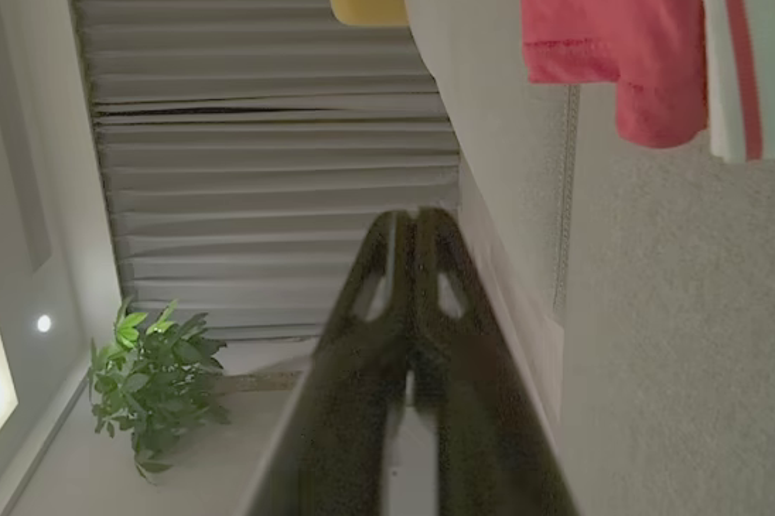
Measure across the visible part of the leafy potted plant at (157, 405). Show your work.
Real size ≈ 73.9 cm
Endpoints: (154, 319), (161, 471)
Size in the image = √((161 − 154)² + (471 − 319)²) = 152 px
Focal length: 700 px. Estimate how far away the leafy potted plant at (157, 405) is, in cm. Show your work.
Depth = focal length × real size / size in the image = 700 × 73.9 / 152 = 340.3 cm
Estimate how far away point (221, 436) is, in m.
3.573
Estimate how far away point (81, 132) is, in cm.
375.4
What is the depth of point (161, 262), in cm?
414.5
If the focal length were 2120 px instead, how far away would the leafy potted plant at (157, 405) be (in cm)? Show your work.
Depth = focal length × real size / size in the image = 2120 × 73.9 / 152 = 1030.7 cm
